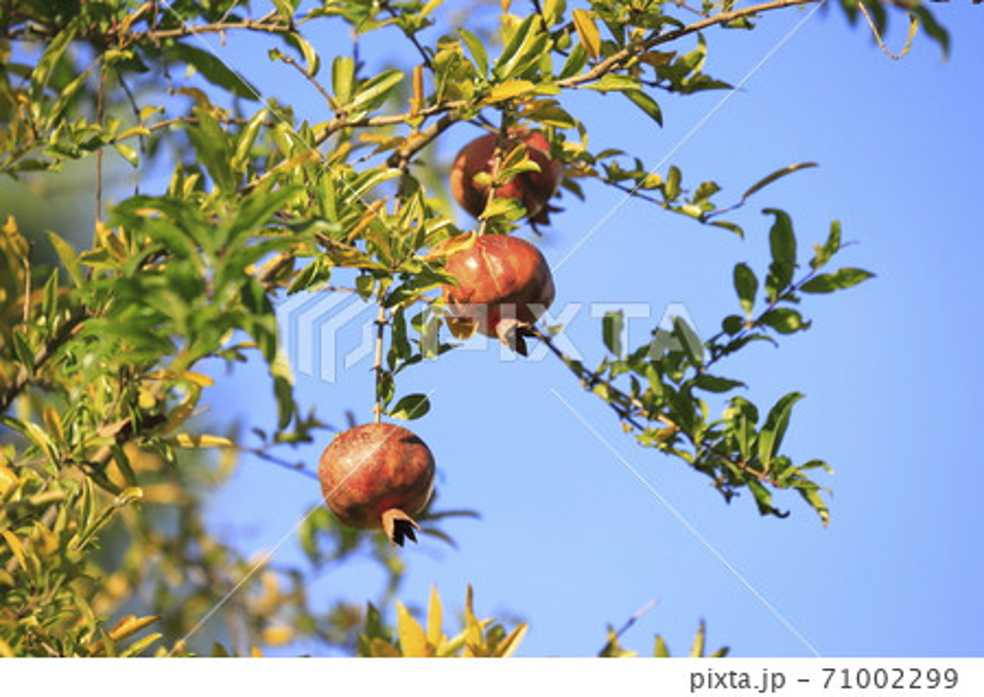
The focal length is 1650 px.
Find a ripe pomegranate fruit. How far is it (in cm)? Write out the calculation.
Location: (377, 479)
Opposite edges: (335, 440), (418, 527)
Apparent span = sqrt((418 - 335)**2 + (527 - 440)**2) = 120 px
True span ~ 8.2 cm
Distance from the camera = focal length * true span / apparent span = 1650 * 8.2 / 120 = 112.7 cm
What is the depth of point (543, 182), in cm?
127.8
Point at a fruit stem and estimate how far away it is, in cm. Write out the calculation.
Location: (497, 167)
Opposite edges: (479, 237), (506, 112)
Apparent span = sqrt((506 - 479)**2 + (237 - 112)**2) = 128 px
True span ~ 9.1 cm
Distance from the camera = focal length * true span / apparent span = 1650 * 9.1 / 128 = 117.3 cm
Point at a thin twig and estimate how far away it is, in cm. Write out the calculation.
Location: (99, 149)
Opposite edges: (97, 226), (103, 64)
Apparent span = sqrt((103 - 97)**2 + (226 - 64)**2) = 162 px
True span ~ 12.5 cm
Distance from the camera = focal length * true span / apparent span = 1650 * 12.5 / 162 = 127.3 cm
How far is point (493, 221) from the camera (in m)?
1.18
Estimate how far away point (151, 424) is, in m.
1.21
